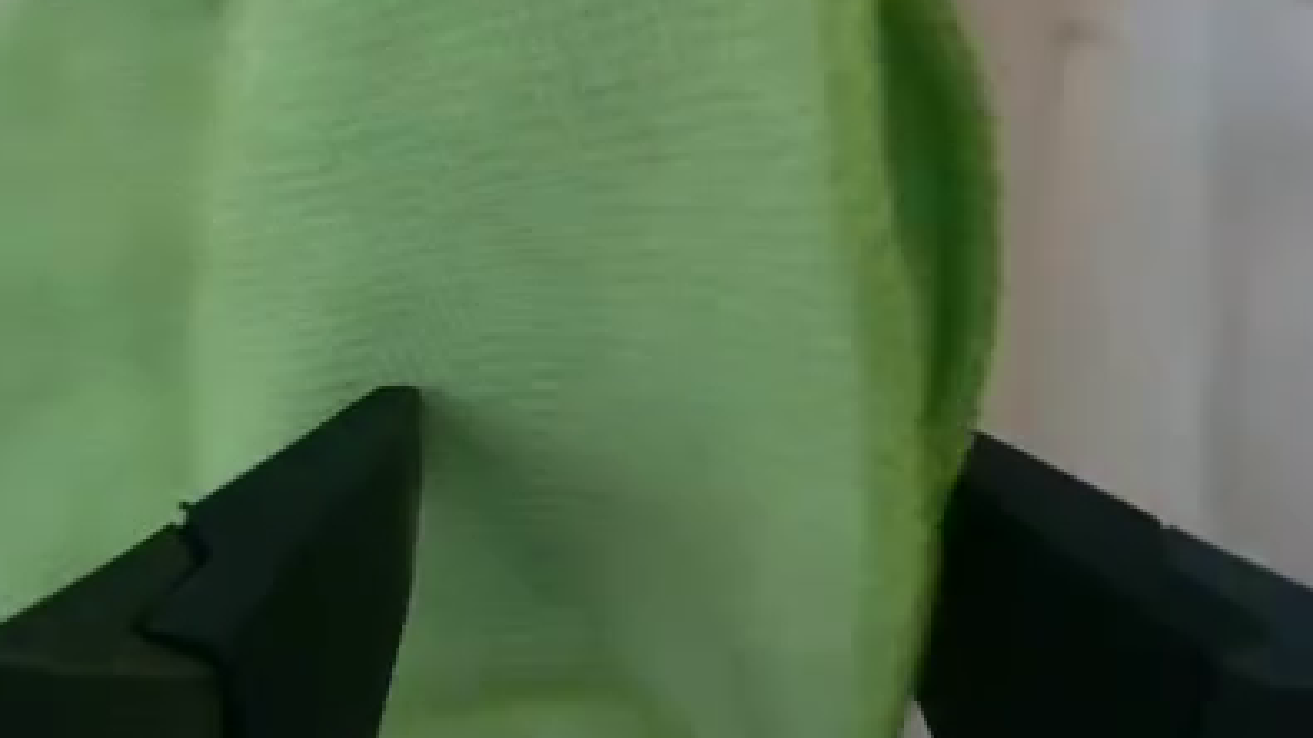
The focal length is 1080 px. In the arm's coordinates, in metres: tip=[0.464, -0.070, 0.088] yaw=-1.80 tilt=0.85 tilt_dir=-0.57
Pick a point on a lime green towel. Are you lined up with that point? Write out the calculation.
Lime green towel: at (477, 114)
Going straight down, the gripper lands at: (640, 434)
Gap right in the image ≈ -0.024 m
Gap up in the image ≈ 0.022 m
Image right, in the arm's axes = (cos(yaw), sin(yaw)) = (cos(-1.80), sin(-1.80)) = (-0.227, -0.974)
Image up, in the arm's axes = (-sin(yaw), cos(yaw)) = (0.974, -0.227)
Move = gap right * image right + gap up * image up = -0.024 * (-0.227, -0.974) + 0.022 * (0.974, -0.227) = (0.027, 0.018) m
New position = tip + move = (0.464, -0.070) + (0.027, 0.018) = (0.491, -0.052) m
Distance to move = sqrt(0.027^2 + 0.018^2) = 0.032 m
Lined up (within 0.02 m)? 0.032 >= 0.02, so no
